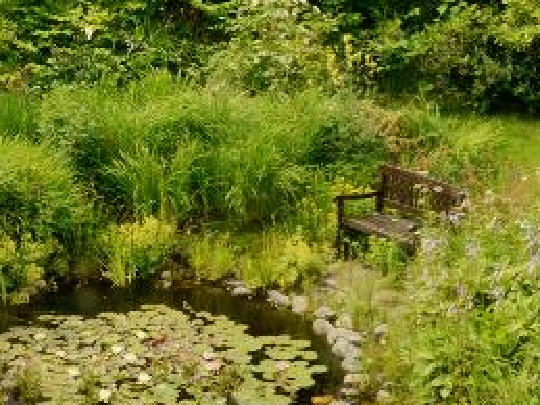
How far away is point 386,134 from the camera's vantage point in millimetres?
14387

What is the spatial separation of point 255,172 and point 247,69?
8.07 ft

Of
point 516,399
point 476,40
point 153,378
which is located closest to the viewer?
point 516,399

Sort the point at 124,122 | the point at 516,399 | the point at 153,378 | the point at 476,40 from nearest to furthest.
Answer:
the point at 516,399 < the point at 153,378 < the point at 124,122 < the point at 476,40

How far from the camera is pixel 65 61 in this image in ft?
52.1

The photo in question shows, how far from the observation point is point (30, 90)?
1524cm

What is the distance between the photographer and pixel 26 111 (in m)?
14.1

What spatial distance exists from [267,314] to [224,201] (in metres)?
1.68

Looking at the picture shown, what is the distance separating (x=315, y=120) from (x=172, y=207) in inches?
72.8

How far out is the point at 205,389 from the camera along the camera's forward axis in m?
10.5

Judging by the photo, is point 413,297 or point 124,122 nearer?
point 413,297

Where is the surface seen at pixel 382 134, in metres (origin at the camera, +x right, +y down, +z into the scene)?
(1.21, -0.73, 14.35)

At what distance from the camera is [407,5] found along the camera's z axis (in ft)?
57.3

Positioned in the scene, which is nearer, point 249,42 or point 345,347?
point 345,347

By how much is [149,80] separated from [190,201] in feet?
7.47

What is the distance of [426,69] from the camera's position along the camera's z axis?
646 inches

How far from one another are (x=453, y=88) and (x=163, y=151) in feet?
14.3

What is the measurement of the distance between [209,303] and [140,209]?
147 centimetres

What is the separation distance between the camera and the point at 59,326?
38.0 feet

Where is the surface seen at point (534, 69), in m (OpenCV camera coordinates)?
(3.17, -1.59, 16.11)

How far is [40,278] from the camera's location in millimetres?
12387

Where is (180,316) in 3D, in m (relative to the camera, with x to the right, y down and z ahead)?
(-0.81, 1.02, 11.86)
